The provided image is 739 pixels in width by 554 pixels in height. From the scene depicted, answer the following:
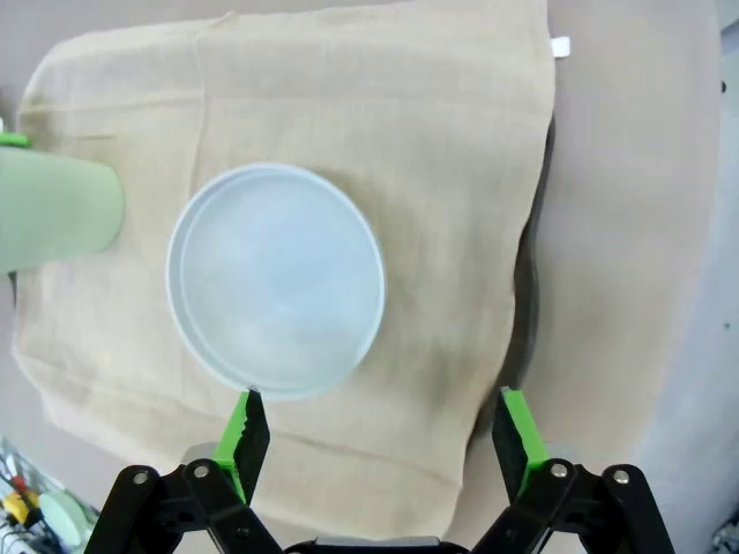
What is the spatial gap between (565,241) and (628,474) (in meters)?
0.152

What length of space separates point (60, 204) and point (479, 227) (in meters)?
0.238

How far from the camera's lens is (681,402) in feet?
0.703

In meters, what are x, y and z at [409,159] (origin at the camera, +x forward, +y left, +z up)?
(0.215, -0.018, 0.067)

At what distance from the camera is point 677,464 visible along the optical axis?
0.221 meters

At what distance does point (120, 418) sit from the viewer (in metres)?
0.276

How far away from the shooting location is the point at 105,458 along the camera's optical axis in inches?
12.43

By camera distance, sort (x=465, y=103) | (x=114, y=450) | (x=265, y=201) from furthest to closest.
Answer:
(x=114, y=450) → (x=265, y=201) → (x=465, y=103)

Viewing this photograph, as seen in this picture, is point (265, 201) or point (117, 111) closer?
point (265, 201)

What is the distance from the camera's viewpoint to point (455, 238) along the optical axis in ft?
0.709

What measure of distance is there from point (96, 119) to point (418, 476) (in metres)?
0.335

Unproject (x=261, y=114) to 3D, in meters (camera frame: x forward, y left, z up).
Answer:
(0.225, 0.067, 0.100)

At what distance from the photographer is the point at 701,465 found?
217mm

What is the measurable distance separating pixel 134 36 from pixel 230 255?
19.1 cm

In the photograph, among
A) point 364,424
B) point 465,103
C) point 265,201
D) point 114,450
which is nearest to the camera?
point 465,103

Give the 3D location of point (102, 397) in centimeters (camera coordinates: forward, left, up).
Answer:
(28.0, 22.0, -9.0)

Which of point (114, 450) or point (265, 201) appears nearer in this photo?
point (265, 201)

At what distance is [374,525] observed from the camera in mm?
240

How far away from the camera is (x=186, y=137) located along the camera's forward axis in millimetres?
237

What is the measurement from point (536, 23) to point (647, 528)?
0.779ft

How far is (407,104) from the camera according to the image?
0.676 feet

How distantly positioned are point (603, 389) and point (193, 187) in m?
0.283

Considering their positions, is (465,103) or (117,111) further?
(117,111)
